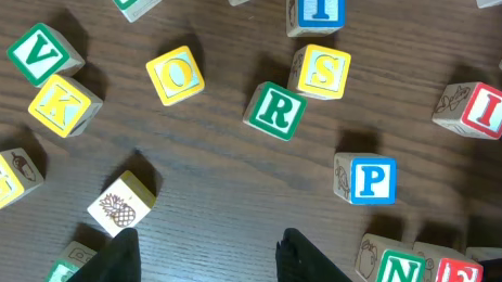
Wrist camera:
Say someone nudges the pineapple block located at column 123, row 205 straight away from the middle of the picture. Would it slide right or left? Left
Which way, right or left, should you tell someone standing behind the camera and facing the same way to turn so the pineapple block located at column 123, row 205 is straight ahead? Left
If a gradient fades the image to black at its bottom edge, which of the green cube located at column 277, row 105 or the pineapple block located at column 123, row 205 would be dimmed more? The pineapple block
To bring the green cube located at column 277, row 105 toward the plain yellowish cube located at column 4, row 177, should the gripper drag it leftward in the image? Yes
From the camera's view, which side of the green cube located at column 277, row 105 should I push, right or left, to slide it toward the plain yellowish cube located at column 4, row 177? Right
